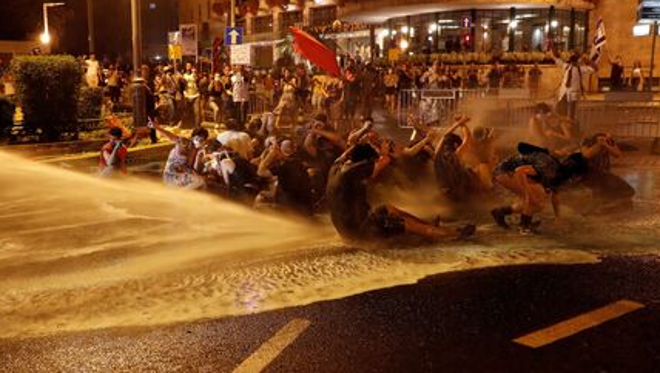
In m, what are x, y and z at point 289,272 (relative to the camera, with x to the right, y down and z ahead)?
(-0.37, 0.78, 6.57)

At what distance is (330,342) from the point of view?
4918mm

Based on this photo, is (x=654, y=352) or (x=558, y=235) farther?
(x=558, y=235)

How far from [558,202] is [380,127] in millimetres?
10591

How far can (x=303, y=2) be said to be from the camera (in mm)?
47217

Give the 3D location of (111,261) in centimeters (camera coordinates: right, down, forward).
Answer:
(-216, 74, 703)

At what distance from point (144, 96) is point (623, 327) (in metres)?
14.2

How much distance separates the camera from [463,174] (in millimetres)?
9574

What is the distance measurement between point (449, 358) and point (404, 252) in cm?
261

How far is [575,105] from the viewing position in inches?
649

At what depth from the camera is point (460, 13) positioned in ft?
110

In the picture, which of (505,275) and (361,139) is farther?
(361,139)

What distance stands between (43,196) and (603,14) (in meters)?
31.8

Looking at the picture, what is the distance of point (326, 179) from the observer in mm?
9389

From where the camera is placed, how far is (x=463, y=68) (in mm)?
30859

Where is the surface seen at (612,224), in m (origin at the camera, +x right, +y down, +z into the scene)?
(3.26, 0.44, 8.62)

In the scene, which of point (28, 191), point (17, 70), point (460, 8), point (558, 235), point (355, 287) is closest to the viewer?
point (355, 287)

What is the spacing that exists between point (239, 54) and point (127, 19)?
53465 millimetres

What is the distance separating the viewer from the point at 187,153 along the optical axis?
1036cm

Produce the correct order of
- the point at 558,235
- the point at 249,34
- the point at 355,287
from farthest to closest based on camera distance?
the point at 249,34
the point at 558,235
the point at 355,287

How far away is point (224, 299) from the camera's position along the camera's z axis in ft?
19.0

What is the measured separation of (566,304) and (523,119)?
12949mm

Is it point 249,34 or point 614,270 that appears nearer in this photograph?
point 614,270
